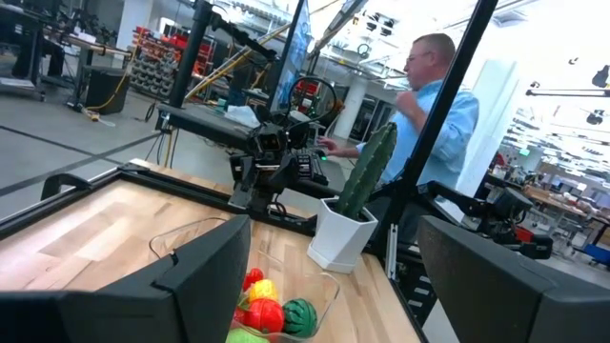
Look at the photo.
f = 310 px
The camera is separated from pixel <19, 85> by 11 feet.
Measured point to point, pixel <113, 102> and pixel <77, 124> are 3 feet apart.
Pixel <374, 112> is at a depth of 14 feet.
From where the picture was taken, pixel <25, 80> is about 11 feet away.
The distance between the lens and pixel <113, 102> is 13 feet.
